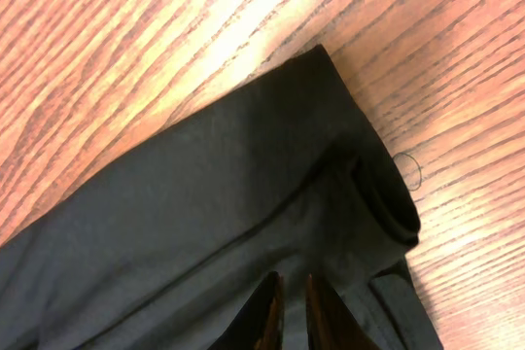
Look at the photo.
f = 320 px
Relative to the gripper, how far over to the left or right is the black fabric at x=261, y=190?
Seen from the wrist camera, the black fabric is offset from the fingertips by 17 millimetres to the left.

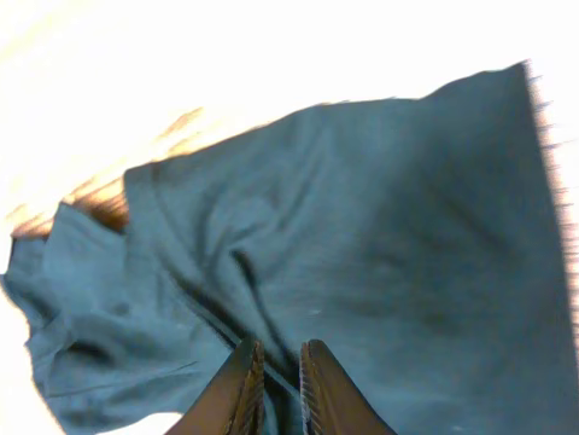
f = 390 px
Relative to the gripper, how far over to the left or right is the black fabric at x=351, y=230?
Seen from the wrist camera, the black fabric is offset from the fingertips by 39 millimetres to the right.

